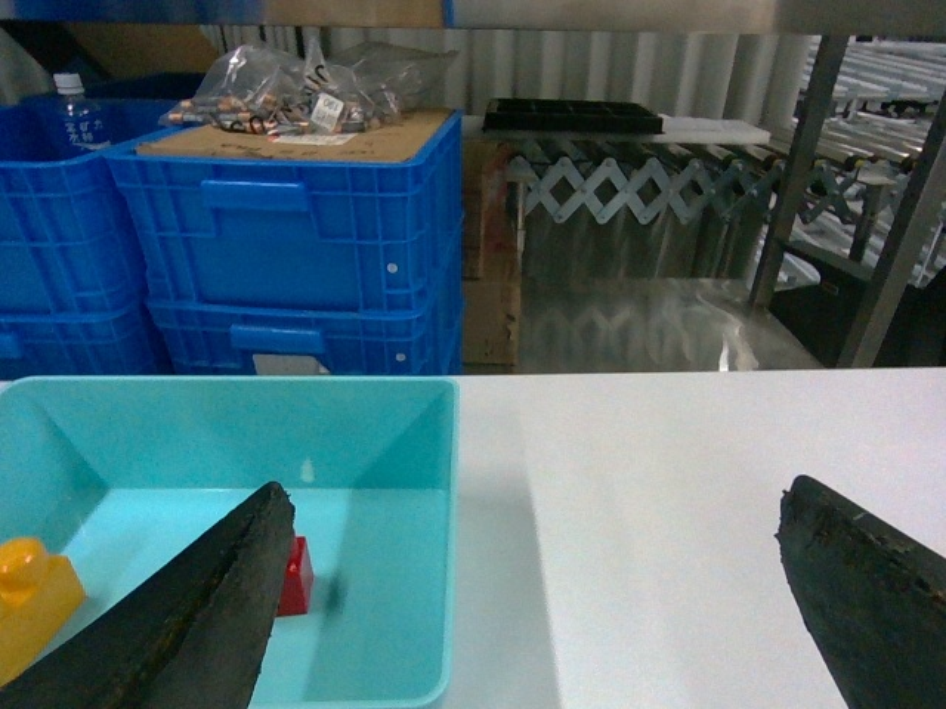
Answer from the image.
Question: Suppose you drive the end effector forward by 10 centimeters. Would you still come up short of the small glossy red plastic block? (yes/no)
Answer: yes

Question: How far sideways must you move the gripper to be aligned with the small glossy red plastic block?
Answer: 12.1 centimeters to the left

Question: The small glossy red plastic block: how far above or below the gripper axis, as the wrist camera sees it?
Answer: 22.1 centimeters down

